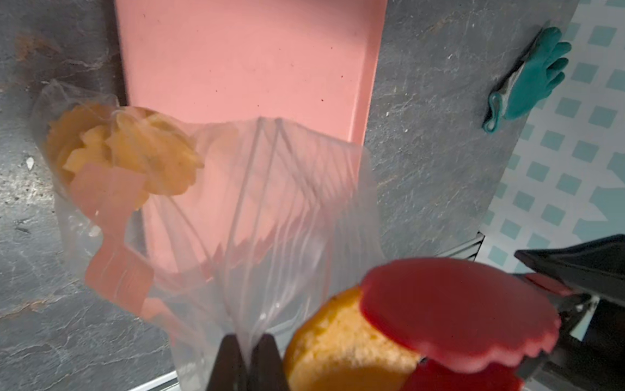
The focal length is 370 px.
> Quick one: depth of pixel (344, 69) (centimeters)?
It's about 31.4 centimeters away.
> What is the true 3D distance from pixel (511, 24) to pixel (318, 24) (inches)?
They're about 14.7 inches apart.
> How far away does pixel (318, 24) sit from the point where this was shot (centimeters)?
The depth is 27.1 centimeters.
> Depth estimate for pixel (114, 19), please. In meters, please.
0.170 meters.
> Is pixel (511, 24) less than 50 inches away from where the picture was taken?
Yes
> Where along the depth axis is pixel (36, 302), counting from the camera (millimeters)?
The camera is 209 millimeters from pixel (36, 302).
